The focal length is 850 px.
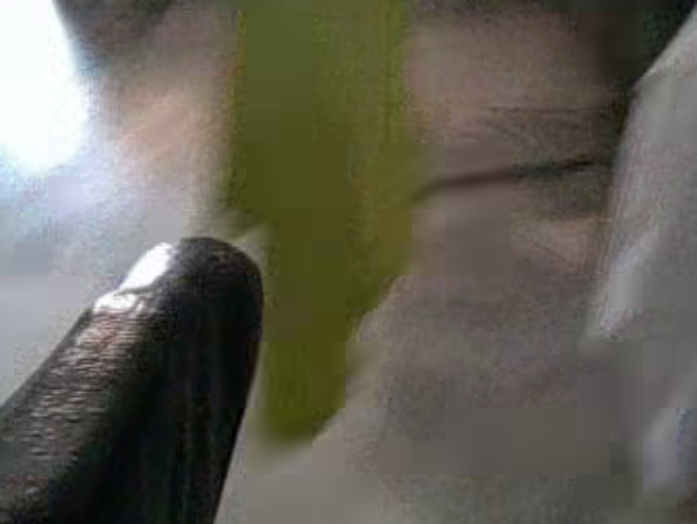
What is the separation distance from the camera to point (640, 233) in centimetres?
75.7

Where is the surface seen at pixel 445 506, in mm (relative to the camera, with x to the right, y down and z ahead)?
(107, 267, 928)

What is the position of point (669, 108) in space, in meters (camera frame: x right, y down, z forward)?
(0.289, -0.139, 0.732)

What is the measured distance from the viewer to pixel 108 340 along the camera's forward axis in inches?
2.94

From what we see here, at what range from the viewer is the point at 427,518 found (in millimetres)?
920

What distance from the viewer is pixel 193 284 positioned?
0.09m

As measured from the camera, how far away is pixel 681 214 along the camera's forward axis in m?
0.70

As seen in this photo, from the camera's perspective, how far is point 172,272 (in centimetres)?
8.6

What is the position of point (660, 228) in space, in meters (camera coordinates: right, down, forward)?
(0.274, -0.029, 0.716)

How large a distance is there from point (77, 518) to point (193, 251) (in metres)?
0.04

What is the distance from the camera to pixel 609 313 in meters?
0.79

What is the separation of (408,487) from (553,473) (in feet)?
0.54

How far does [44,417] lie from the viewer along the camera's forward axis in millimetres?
67

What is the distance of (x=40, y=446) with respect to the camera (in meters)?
0.06
